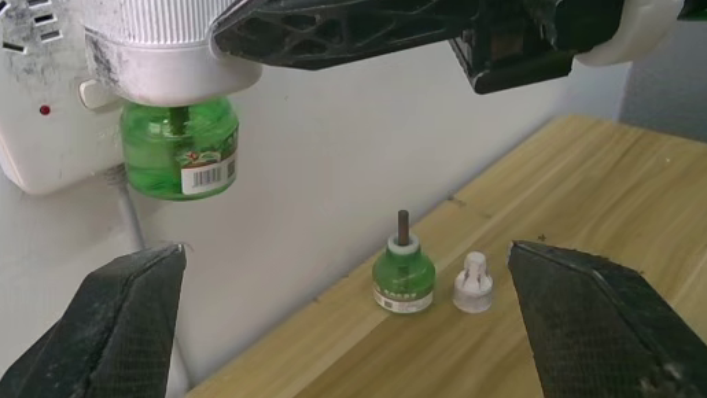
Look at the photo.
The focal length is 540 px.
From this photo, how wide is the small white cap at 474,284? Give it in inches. 1.0
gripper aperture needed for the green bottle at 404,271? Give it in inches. 1.5
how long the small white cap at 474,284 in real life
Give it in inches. 1.6
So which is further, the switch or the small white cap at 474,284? small white cap
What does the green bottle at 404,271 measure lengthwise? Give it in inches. 2.8
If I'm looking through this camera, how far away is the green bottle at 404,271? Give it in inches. 14.6
